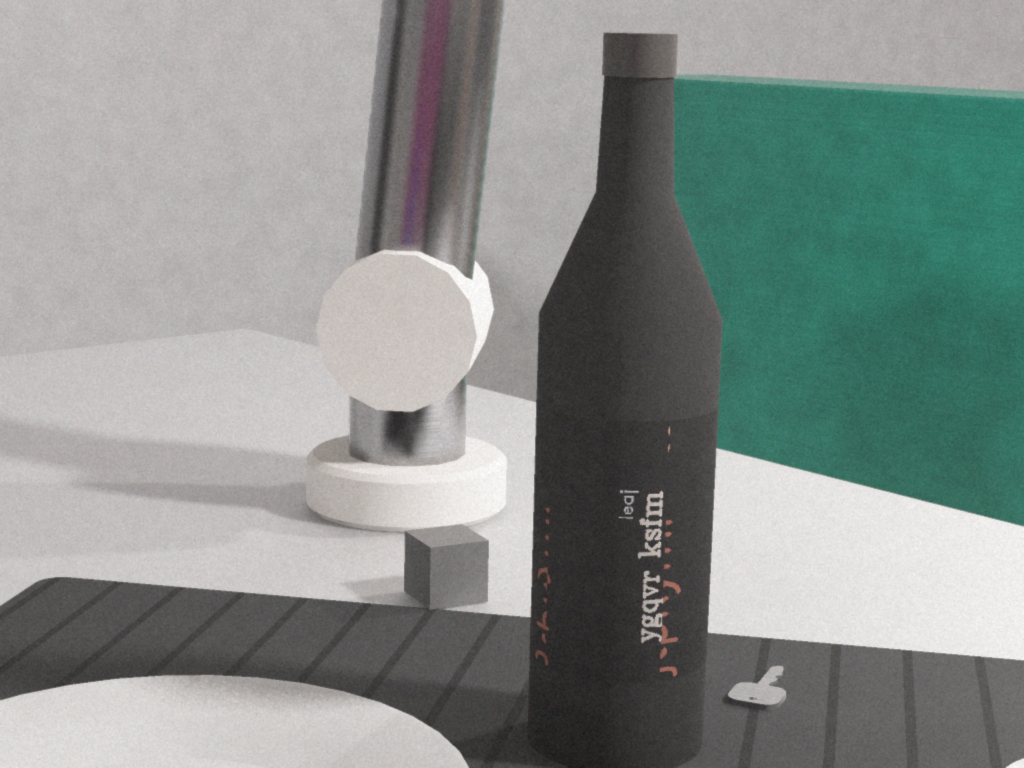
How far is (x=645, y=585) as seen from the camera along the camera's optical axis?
733mm

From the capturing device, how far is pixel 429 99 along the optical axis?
1061mm

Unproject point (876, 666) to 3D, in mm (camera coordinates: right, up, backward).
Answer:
(178, -138, -881)

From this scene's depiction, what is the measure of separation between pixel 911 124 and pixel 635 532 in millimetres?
1977

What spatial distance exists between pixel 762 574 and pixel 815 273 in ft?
5.82

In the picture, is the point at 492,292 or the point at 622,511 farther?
the point at 492,292

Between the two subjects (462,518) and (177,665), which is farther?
(462,518)

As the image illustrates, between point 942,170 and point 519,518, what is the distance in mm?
1599

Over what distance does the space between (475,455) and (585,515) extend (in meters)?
0.41

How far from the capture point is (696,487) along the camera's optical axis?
0.74 metres

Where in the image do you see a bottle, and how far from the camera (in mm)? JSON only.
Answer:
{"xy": [625, 450], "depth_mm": 721}

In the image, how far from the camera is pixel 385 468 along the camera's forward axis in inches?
43.33

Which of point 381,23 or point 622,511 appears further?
point 381,23

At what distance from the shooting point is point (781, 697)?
2.722 feet

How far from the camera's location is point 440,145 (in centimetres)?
106.8

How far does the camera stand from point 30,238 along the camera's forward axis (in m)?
4.12

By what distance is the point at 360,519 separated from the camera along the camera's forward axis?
3.579 feet

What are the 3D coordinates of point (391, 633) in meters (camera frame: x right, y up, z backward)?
(-0.061, -0.126, -0.911)
